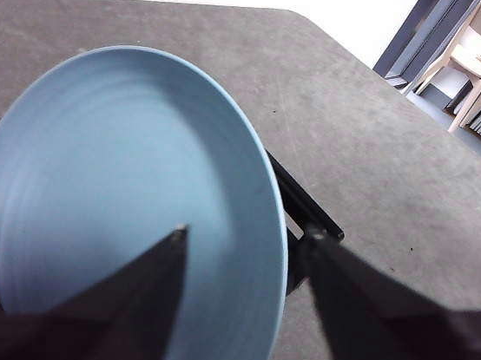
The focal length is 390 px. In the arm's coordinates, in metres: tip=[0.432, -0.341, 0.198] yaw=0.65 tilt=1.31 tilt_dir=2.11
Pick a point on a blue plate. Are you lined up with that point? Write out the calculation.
Blue plate: pixel (125, 147)
Going straight down, the gripper lands at: (191, 336)
Offset right in the image ≈ -0.052 m
Offset up in the image ≈ 0.079 m
Image right, in the arm's axes = (cos(yaw), sin(yaw)) = (cos(0.65), sin(0.65)) = (0.796, 0.605)
Image up, in the arm's axes = (-sin(yaw), cos(yaw)) = (-0.605, 0.796)
Move = offset right * image right + offset up * image up = -0.052 * (0.796, 0.605) + 0.079 * (-0.605, 0.796) = (-0.089, 0.031) m
Goal = tip + move = (0.432, -0.341) + (-0.089, 0.031) = (0.343, -0.310) m
Distance to move = sqrt((-0.089)^2 + 0.031^2) = 0.094 m
Lined up (within 0.02 m)? 0.094 >= 0.02, so no
